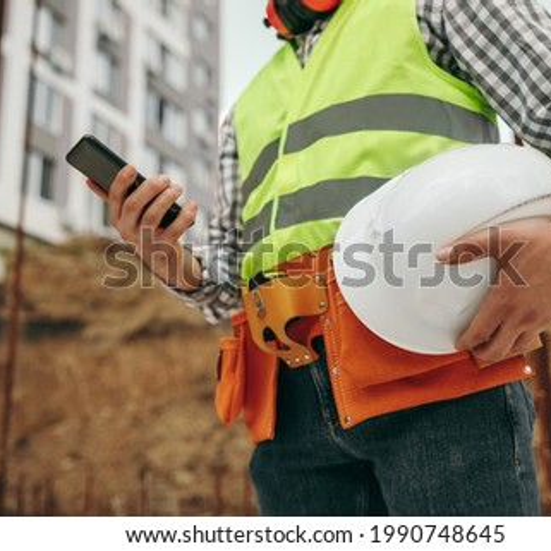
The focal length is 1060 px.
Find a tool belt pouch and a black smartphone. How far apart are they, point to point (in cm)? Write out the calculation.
Tool belt pouch: pixel (246, 381), depth: about 132.8 cm
Black smartphone: pixel (107, 169), depth: about 123.5 cm
Difference across the image: about 30.0 cm
Depth difference = 132.8 - 123.5 = 9.3 cm
Distance = sqrt(difference across the image^2 + depth difference^2) = sqrt(30.0^2 + 9.3^2) = 31.4 cm
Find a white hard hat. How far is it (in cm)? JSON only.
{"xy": [429, 224], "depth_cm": 104.1}
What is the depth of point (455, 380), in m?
1.100
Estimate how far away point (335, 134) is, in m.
1.220
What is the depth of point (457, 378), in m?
1.100
